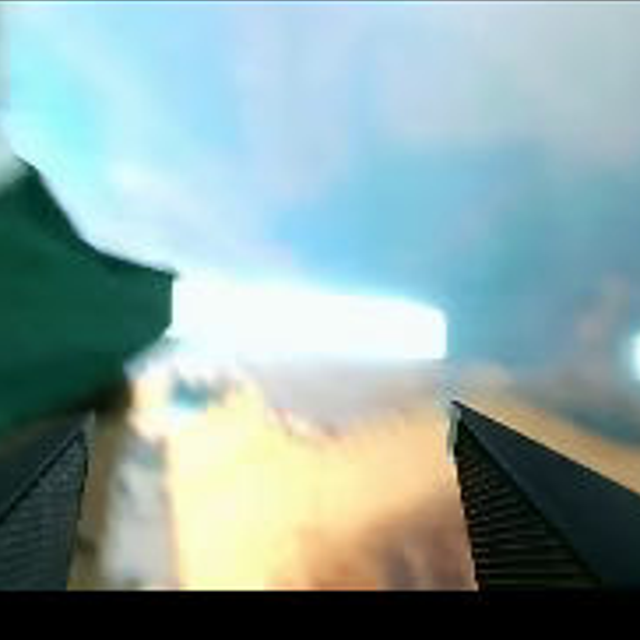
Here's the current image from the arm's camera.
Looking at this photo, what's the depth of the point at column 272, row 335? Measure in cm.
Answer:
46.7 cm.
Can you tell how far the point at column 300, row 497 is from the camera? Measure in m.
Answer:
0.466 m.
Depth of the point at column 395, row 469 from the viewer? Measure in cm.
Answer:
49.4 cm.
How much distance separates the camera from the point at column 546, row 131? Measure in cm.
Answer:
56.6 cm.
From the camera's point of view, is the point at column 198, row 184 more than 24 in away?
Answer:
No.
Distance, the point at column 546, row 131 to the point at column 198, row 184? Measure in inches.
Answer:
9.7 in.
